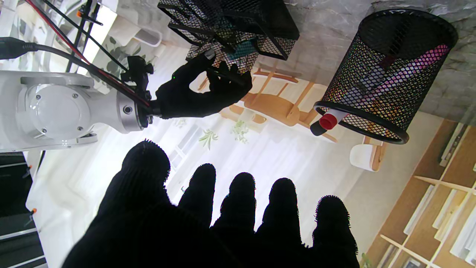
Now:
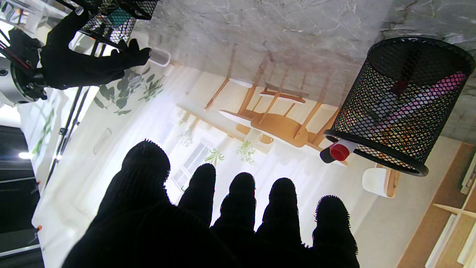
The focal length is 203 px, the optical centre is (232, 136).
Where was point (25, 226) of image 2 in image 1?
[19, 209]
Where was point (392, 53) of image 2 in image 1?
[381, 26]
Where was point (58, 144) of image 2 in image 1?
hidden
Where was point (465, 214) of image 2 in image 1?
[442, 184]
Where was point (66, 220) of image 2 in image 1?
[61, 202]
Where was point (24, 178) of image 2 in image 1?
[15, 164]
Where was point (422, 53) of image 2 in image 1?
[409, 25]
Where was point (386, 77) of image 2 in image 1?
[375, 51]
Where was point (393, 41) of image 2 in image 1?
[383, 13]
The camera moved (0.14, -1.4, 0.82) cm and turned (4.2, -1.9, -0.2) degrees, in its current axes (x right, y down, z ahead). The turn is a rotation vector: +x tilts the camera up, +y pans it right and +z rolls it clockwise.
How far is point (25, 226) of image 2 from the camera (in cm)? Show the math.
Match in image 1: (19, 209)
Lens distortion: too large to triangulate
Depth ≈ 204.3 cm
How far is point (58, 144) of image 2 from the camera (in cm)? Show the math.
Match in image 1: hidden, so can't triangulate
Depth ≈ 128.6 cm
